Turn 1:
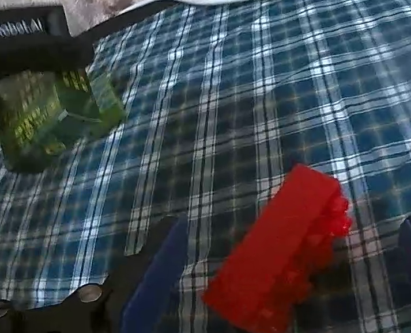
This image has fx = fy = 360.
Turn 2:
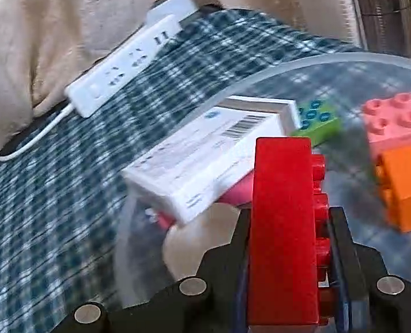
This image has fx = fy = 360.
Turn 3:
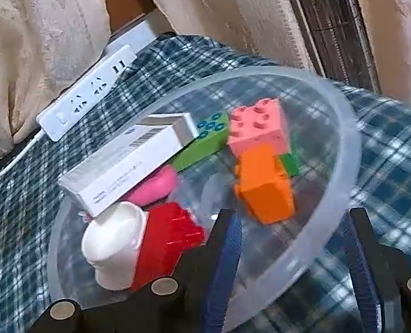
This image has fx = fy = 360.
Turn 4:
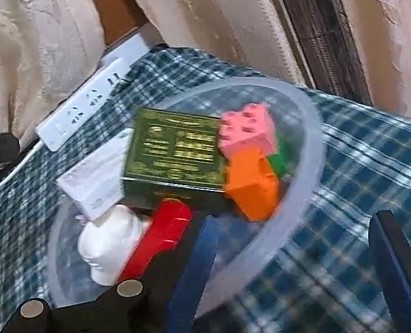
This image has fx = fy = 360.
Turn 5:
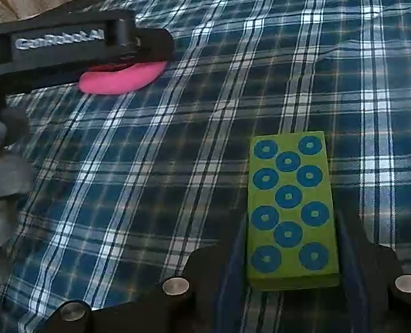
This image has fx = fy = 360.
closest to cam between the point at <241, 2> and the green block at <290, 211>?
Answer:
the green block at <290, 211>
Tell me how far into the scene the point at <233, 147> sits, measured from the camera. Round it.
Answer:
7 inches
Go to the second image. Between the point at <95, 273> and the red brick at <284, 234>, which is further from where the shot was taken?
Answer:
the point at <95, 273>
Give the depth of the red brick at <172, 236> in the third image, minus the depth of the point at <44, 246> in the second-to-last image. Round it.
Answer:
-6 inches
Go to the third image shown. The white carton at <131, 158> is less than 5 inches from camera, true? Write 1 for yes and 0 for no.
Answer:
0
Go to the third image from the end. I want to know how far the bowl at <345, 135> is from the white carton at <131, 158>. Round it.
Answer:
6 inches
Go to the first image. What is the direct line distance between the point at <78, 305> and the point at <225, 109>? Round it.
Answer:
6 inches
